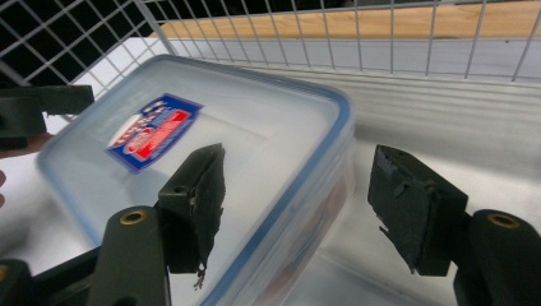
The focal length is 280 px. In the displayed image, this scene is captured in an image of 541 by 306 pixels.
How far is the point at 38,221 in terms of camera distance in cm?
27.9

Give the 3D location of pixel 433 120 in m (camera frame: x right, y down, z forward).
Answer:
(0.110, -0.022, 0.187)

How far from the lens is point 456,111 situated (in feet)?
0.606

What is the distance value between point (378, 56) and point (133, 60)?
395 mm

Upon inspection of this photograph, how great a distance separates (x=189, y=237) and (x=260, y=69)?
0.259 meters

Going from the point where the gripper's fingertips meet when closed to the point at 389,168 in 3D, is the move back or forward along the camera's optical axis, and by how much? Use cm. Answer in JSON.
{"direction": "back", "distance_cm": 2.4}

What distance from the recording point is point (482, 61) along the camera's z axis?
0.208 meters

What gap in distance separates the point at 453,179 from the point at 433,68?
0.351 feet

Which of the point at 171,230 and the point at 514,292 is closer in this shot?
the point at 514,292

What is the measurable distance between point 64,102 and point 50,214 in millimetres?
130

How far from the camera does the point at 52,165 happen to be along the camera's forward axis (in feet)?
0.625

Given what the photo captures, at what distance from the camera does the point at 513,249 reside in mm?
54

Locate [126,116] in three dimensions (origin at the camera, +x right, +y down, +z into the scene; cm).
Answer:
(-10.2, -2.6, 19.6)

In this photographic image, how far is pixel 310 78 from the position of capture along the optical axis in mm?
260

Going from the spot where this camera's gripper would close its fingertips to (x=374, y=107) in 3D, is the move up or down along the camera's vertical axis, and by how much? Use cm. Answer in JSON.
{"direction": "up", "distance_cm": 4.1}

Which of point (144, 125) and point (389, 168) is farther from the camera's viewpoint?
point (144, 125)

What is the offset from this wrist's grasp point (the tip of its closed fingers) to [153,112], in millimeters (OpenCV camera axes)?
(-88, -34, 76)

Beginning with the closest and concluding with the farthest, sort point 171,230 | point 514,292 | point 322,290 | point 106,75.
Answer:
point 514,292, point 171,230, point 322,290, point 106,75

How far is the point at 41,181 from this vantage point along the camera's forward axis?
0.323m

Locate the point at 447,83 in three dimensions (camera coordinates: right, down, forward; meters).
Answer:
(0.130, -0.051, 0.203)

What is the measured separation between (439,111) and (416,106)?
1.5 cm

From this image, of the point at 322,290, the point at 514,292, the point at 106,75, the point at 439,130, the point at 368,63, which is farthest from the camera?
the point at 106,75

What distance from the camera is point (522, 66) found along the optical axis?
0.193m

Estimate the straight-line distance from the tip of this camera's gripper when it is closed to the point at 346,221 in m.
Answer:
0.071

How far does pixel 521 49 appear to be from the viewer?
0.674ft

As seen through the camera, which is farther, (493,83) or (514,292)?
(493,83)

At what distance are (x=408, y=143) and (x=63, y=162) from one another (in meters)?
0.233
